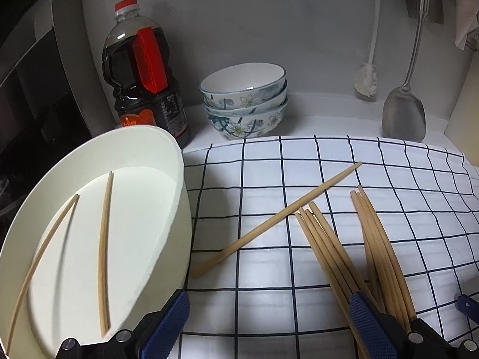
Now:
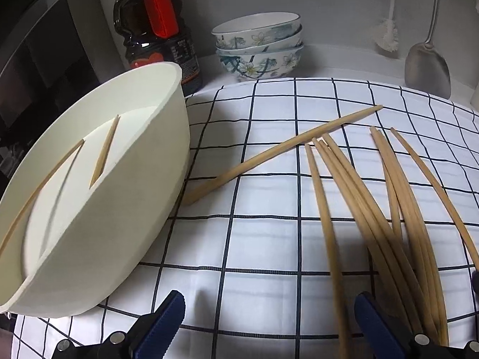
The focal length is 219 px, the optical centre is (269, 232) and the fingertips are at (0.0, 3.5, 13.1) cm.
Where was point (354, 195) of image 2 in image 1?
[337, 261]
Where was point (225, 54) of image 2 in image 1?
[214, 114]
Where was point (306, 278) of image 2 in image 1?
[302, 336]
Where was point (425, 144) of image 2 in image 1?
[400, 198]
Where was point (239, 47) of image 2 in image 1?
[228, 108]
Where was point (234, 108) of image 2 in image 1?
[225, 173]
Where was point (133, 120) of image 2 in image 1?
[128, 180]
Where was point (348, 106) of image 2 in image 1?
[330, 166]
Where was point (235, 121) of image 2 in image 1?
[227, 188]
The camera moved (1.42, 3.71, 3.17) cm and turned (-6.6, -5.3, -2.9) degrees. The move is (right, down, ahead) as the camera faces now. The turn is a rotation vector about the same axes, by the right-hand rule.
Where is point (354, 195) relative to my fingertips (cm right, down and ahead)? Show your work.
Same point in image 1: (337, 261)
Lens distortion: too large to triangulate
Estimated depth ≈ 15.0 cm
Right of the camera ≈ 6.2 cm
Down from the camera ≈ -2.7 cm
Offset = (right, down, depth) − fingertips = (6.2, -2.7, 15.0) − (0.0, 3.5, 13.1) = (6.2, -6.2, 1.9) cm
Between the fingers? no
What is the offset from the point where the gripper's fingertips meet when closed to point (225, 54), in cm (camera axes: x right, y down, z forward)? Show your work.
Same point in image 1: (214, 114)
Lens distortion: too large to triangulate
Estimated depth ≈ 19.8 cm
Right of the camera ≈ -5.4 cm
Down from the camera ≈ -21.8 cm
Offset = (right, down, depth) − fingertips = (-5.4, -21.8, 19.8) − (0.0, 3.5, 13.1) = (-5.4, -25.3, 6.7) cm
Between the fingers? no
